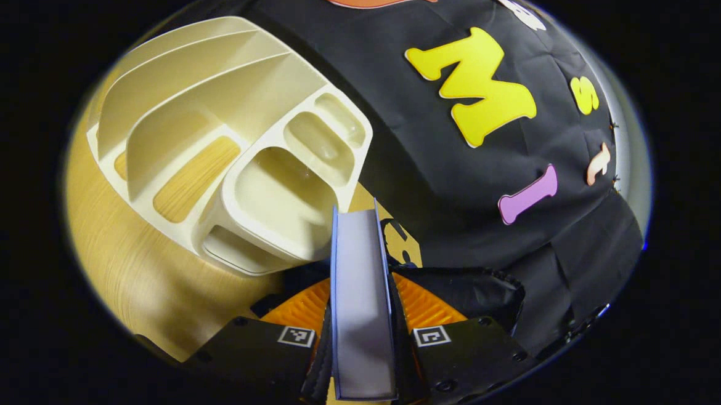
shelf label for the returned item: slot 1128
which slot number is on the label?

slot 1128

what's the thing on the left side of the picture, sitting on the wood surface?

it's a cream plastic desk organizer with several compartments.

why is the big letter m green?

the big letter m is actually yellow, not green.

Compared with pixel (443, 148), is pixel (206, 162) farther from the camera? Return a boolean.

false

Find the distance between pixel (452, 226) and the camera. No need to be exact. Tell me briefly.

The z-distance from the camera to pixel (452, 226) is 26 inches.

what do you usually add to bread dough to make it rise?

yeast

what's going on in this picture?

a gripper is holding a book with a blue cover in front of a cream organizer on a wooden surface, with colorful cutout letters on a black background.

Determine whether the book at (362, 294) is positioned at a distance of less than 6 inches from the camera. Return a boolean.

true

